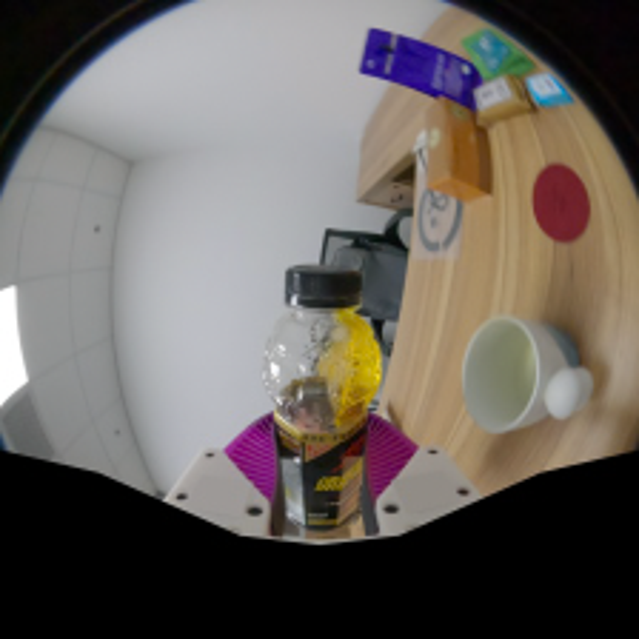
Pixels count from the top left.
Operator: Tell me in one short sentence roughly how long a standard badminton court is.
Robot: A standard badminton court is about 13.4 metres long.
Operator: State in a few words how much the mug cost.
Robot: Can't tell from the photo.
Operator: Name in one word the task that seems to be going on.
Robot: Pouring
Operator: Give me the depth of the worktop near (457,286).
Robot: 0.34 m
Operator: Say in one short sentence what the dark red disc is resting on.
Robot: The dark red disc is on the wooden surface.
